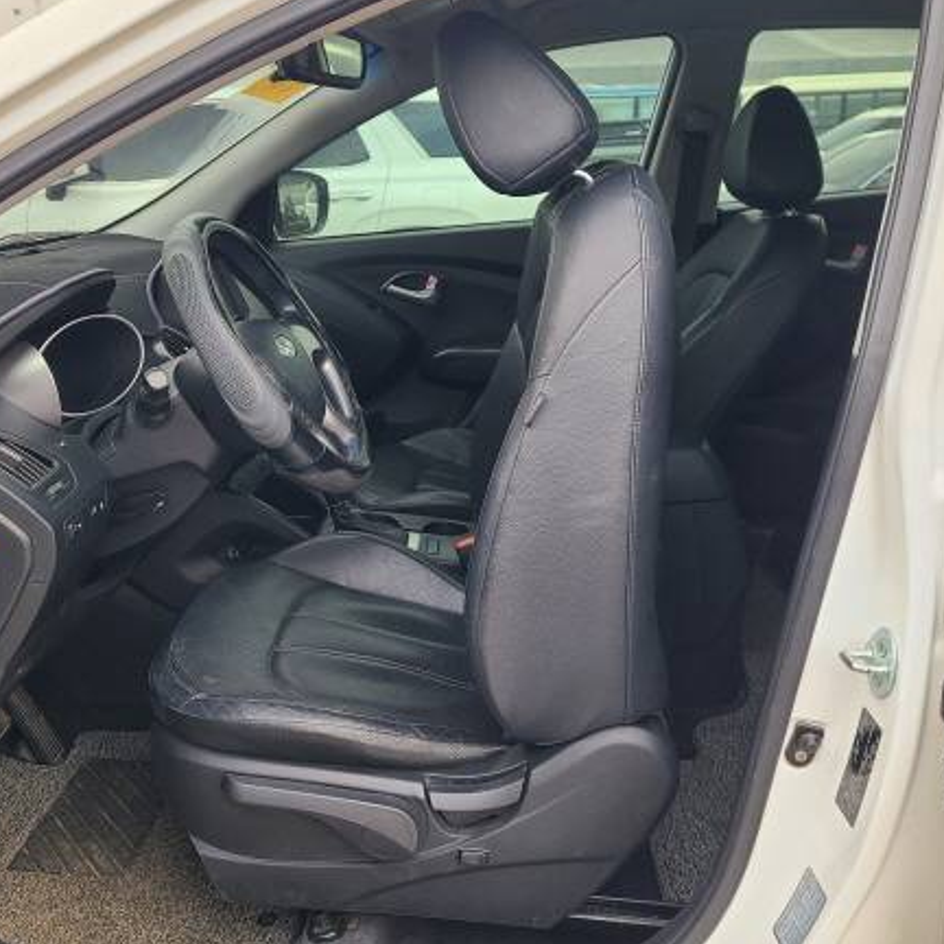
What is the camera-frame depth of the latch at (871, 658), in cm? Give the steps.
Edge pixels: (854, 645), (884, 698)
Actual size across the view: about 5.2 cm
Size in pixels = sqrt((884 - 854)^2 + (698 - 645)^2) = 61 px
Focal length: about 1030 px
Distance = focal length * actual size / size in pixels = 1030 * 5.2 / 61 = 87.8 cm
